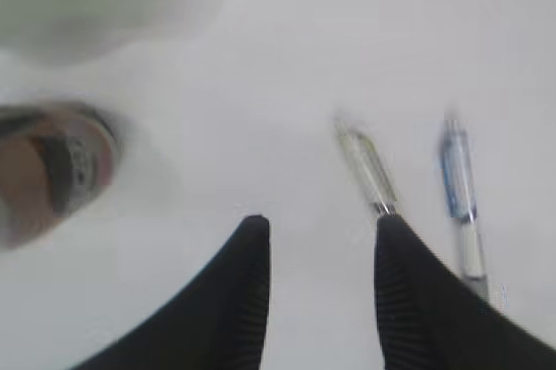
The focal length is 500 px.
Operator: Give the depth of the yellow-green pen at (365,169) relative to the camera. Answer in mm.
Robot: 273 mm
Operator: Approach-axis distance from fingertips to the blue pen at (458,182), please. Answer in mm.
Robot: 147 mm
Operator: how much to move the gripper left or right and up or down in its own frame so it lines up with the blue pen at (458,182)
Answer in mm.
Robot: 77 mm right and 60 mm down
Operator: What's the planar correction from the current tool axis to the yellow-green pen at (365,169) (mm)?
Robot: 25 mm right and 51 mm down
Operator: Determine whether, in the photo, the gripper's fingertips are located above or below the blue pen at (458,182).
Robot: below
